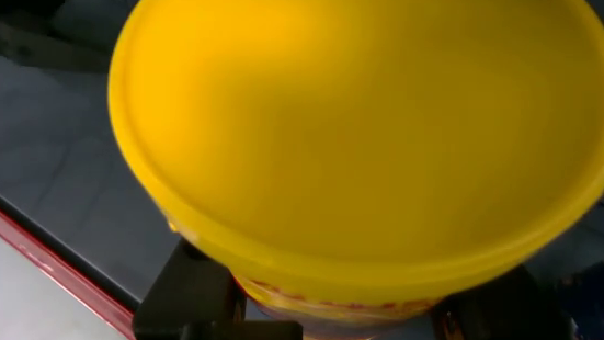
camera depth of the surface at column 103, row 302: 293 millimeters
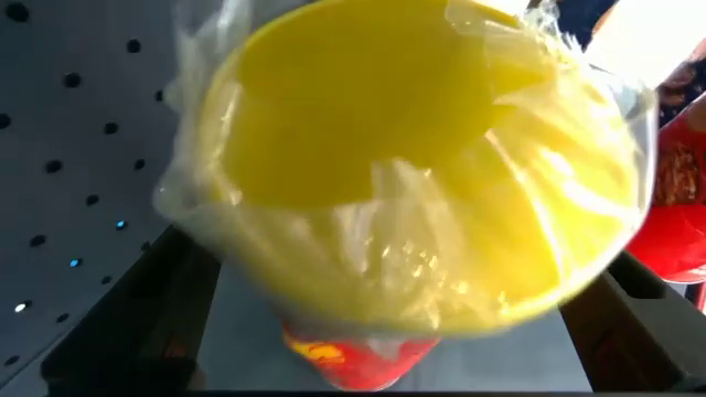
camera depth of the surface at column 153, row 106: 161 millimeters
